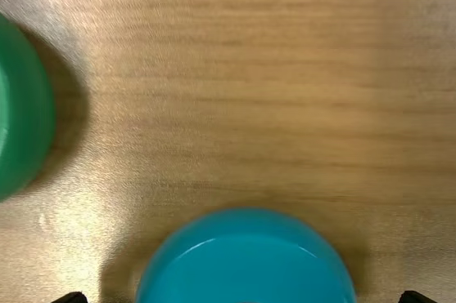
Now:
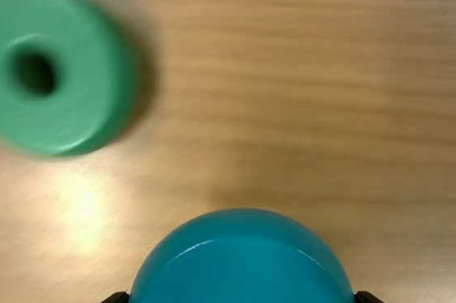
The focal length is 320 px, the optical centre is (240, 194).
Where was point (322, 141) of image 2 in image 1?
[306, 180]
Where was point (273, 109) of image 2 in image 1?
[239, 140]
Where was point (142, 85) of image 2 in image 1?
[65, 114]
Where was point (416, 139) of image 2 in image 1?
[431, 172]
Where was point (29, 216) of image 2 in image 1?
out of view
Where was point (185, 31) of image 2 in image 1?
[118, 44]
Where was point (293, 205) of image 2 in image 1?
hidden
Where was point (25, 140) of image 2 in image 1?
out of view
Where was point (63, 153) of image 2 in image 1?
out of view
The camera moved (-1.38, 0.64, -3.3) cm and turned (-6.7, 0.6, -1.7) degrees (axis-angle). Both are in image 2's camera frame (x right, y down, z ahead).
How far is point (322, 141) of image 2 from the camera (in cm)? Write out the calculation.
Match in image 1: (306, 180)
Lens distortion: small
Corrected for the turn = (306, 180) rotated by (6.7, -0.6, 1.7) degrees = (304, 144)
Parallax in x = 304 − 322 = -18 px
Pixels from centre = 304 − 240 = 64 px
Depth = (focal length × move right − pixels from centre × move ahead) / parallax = (320 × (-1.38) − 64 × (-3.3)) / (-18) = (-441.6 − (-211.2)) / (-18) = -230.4 / (-18) = 12.8 cm
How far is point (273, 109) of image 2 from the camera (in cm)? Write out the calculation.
Match in image 1: (239, 140)
Lens distortion: small
Corrected for the turn = (239, 140) rotated by (6.7, -0.6, 1.7) degrees = (238, 101)
Parallax in x = 238 − 273 = -35 px
Pixels from centre = 238 − 240 = -2 px
Depth = (focal length × move right − pixels from centre × move ahead) / parallax = (320 × (-1.38) − (-2) × (-3.3)) / (-35) = (-441.6 − 6.6) / (-35) = -448.2 / (-35) = 12.8 cm
